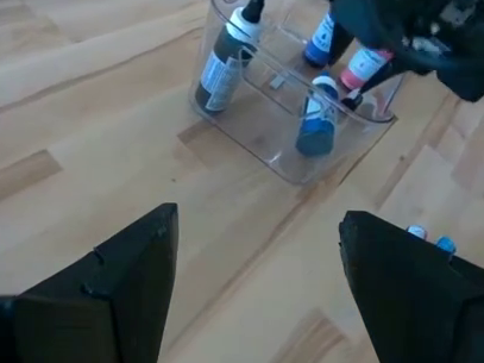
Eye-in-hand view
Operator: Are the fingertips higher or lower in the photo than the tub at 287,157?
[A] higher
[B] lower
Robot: [B]
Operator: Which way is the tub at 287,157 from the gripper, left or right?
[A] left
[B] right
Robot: [B]
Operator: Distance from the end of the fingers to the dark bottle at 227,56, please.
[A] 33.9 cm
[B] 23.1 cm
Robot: [B]
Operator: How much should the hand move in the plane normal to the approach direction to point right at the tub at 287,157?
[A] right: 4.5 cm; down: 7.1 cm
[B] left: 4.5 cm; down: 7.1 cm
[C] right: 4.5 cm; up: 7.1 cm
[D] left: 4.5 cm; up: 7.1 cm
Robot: [A]
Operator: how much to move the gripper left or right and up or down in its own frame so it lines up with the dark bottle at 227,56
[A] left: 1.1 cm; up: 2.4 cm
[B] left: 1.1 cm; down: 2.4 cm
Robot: [A]
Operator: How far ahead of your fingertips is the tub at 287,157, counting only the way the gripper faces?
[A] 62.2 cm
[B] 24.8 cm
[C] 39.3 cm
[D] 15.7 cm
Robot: [B]
